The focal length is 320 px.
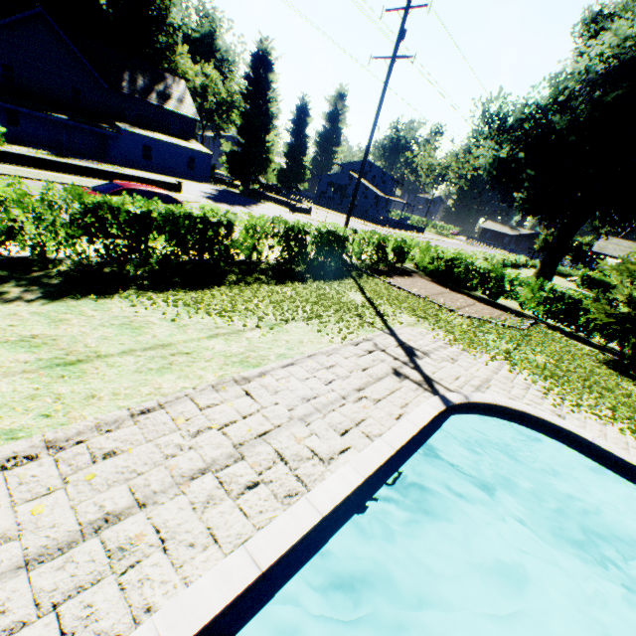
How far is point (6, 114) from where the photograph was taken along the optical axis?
2969 cm

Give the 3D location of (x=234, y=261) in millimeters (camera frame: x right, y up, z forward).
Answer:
(-2975, 1989, 11266)

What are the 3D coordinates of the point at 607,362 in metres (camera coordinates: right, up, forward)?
(10.79, -1.65, 11.84)

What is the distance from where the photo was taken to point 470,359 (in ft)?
28.8

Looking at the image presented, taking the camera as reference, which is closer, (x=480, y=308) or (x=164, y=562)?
(x=164, y=562)

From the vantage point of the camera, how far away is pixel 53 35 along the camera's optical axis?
96.5 ft

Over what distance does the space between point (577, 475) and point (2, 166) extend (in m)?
26.0

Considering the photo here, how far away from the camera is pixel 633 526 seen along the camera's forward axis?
20.2 feet

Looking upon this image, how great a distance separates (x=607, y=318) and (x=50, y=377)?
1621 cm

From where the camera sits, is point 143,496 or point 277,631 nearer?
point 143,496

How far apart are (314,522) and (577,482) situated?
650 cm

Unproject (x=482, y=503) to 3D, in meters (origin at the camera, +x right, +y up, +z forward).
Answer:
(4.04, -4.55, 7.81)

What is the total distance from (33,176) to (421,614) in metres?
22.6

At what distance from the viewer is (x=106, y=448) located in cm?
358

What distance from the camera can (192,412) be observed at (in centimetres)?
439

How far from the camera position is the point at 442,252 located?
18.2 meters

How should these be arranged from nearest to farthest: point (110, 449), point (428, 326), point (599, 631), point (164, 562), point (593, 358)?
point (164, 562)
point (110, 449)
point (599, 631)
point (428, 326)
point (593, 358)

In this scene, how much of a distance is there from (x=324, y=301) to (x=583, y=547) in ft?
27.2

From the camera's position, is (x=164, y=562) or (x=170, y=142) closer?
(x=164, y=562)

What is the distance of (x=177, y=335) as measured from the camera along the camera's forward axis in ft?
20.0

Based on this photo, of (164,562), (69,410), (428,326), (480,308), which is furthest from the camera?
(480,308)

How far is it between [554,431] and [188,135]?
48365 mm

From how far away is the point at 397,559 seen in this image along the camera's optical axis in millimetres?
6305
